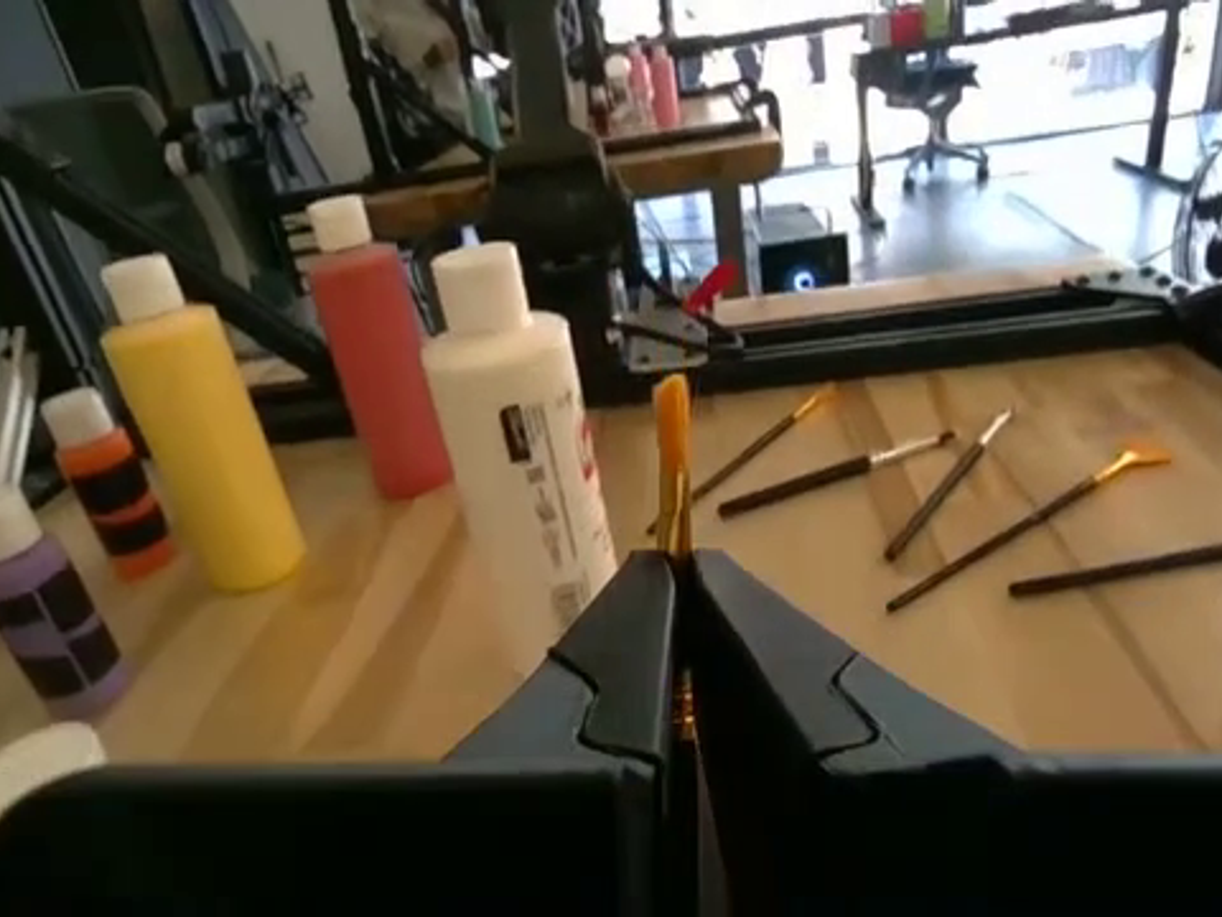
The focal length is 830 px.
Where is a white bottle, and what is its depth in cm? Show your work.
Pixel: (505, 385)
Edges: (454, 469), (589, 433)
Apparent size = sqrt((589 - 454)**2 + (469 - 433)**2) = 140 px
True size ~ 4.6 cm
Depth = focal length * true size / apparent size = 830 * 4.6 / 140 = 27.3 cm
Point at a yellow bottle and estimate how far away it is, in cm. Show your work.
Pixel: (171, 357)
Edges: (133, 261), (260, 586)
Apparent size = sqrt((260 - 133)**2 + (586 - 261)**2) = 349 px
True size ~ 16.1 cm
Depth = focal length * true size / apparent size = 830 * 16.1 / 349 = 38.3 cm
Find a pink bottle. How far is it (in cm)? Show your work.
Pixel: (357, 276)
Edges: (336, 199), (417, 493)
Apparent size = sqrt((417 - 336)**2 + (493 - 199)**2) = 305 px
True size ~ 16.3 cm
Depth = focal length * true size / apparent size = 830 * 16.3 / 305 = 44.4 cm
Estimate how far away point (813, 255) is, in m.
2.125
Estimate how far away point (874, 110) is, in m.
4.064
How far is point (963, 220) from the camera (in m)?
3.525
